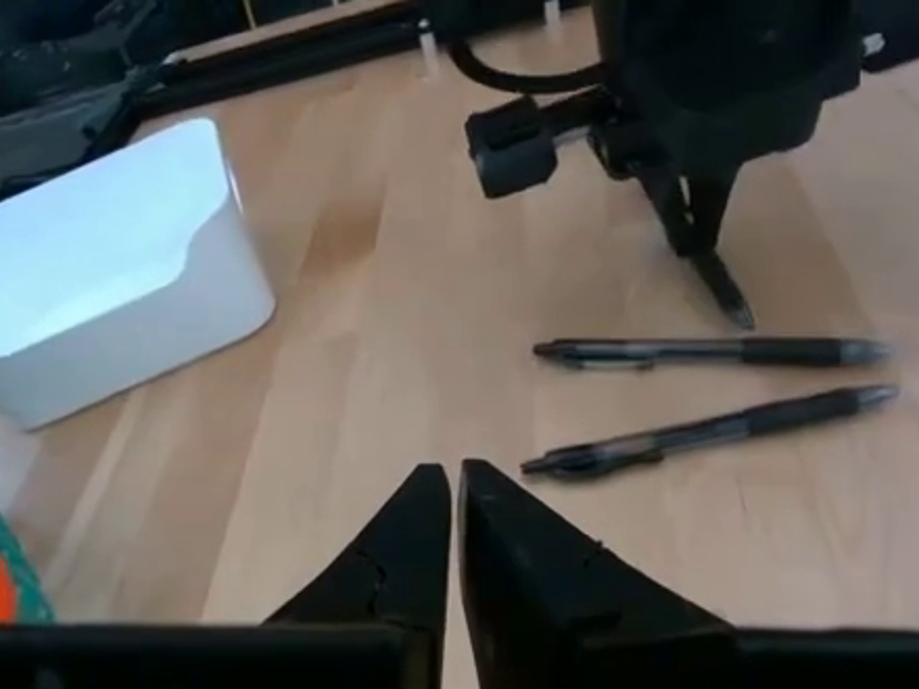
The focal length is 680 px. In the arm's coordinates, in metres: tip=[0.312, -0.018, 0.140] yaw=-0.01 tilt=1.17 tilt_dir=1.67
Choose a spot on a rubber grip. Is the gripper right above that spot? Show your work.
Rubber grip: pixel (773, 418)
Going straight down, the gripper lands: below the image
Gap right in the image ≈ 0.109 m
Gap up in the image ≈ 0.111 m
Image right, in the arm's axes = (cos(yaw), sin(yaw)) = (cos(-0.01), sin(-0.01)) = (1.000, -0.010)
Image up, in the arm's axes = (-sin(yaw), cos(yaw)) = (0.010, 1.000)
Move = gap right × image right + gap up × image up = 0.109 × (1.000, -0.010) + 0.111 × (0.010, 1.000) = (0.110, 0.110) m
New position = tip + move = (0.312, -0.018) + (0.110, 0.110) = (0.422, 0.092) m
Distance to move = √(0.110² + 0.110²) = 0.156 m
Lined up (within 0.02 m)? 0.156 ≥ 0.02, so no
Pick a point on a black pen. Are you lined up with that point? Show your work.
Black pen: pixel (587, 460)
Going straight down, the gripper lands: below the image
Gap right in the image ≈ 0.038 m
Gap up in the image ≈ 0.109 m
Image right, in the arm's axes = (cos(yaw), sin(yaw)) = (cos(-0.01), sin(-0.01)) = (1.000, -0.010)
Image up, in the arm's axes = (-sin(yaw), cos(yaw)) = (0.010, 1.000)
Move = gap right × image right + gap up × image up = 0.038 × (1.000, -0.010) + 0.109 × (0.010, 1.000) = (0.039, 0.109) m
New position = tip + move = (0.312, -0.018) + (0.039, 0.109) = (0.351, 0.091) m
Distance to move = √(0.039² + 0.109²) = 0.116 m
Lined up (within 0.02 m)? 0.116 ≥ 0.02, so no
